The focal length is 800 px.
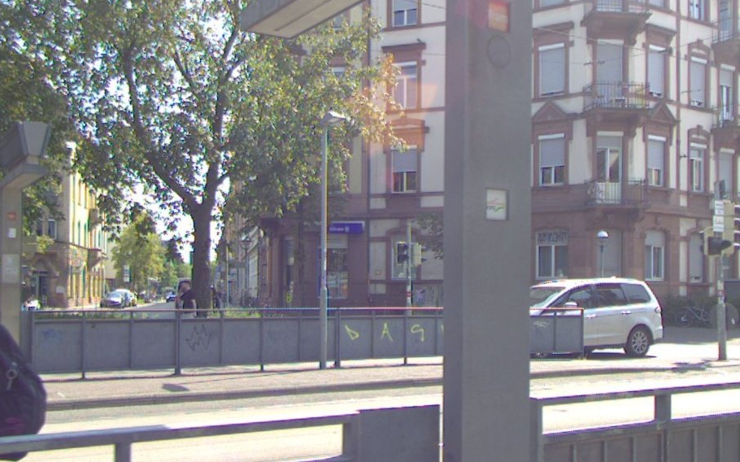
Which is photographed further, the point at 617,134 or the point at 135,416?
the point at 617,134

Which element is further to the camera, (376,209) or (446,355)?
(376,209)

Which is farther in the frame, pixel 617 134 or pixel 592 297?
pixel 617 134

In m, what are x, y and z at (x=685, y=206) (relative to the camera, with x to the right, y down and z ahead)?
(13.43, -0.99, 35.09)

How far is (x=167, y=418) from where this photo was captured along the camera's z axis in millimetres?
8736

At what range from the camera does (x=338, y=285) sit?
37.1 m

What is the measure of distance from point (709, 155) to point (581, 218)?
26.1 feet

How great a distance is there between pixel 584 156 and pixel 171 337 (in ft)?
79.9

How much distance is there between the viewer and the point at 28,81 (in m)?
16.9

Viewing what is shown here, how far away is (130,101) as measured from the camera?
20529 mm

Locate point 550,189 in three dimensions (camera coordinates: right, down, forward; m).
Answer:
(7.40, -1.64, 33.54)

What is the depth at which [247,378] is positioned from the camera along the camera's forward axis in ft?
35.8

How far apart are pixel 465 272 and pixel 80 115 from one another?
17967 millimetres

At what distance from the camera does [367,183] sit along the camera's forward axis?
3654 centimetres

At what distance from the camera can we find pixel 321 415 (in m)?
8.91

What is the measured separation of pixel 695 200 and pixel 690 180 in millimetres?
859

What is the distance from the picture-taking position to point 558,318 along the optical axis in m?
16.3

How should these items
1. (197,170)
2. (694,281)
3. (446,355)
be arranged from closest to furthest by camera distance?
(446,355) < (197,170) < (694,281)

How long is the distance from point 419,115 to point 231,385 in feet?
87.5

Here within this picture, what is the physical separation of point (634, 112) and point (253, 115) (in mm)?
17531

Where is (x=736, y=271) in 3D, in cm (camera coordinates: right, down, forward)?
(1550, 169, 3471)

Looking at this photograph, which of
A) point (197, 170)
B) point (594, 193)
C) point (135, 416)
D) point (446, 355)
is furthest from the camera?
point (594, 193)

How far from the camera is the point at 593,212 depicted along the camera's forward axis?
105 ft
